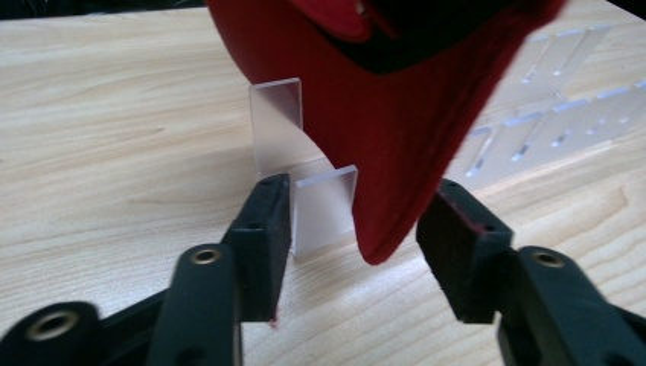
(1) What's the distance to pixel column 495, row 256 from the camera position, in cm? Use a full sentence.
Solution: From the viewpoint of this photo, pixel column 495, row 256 is 7.5 cm away.
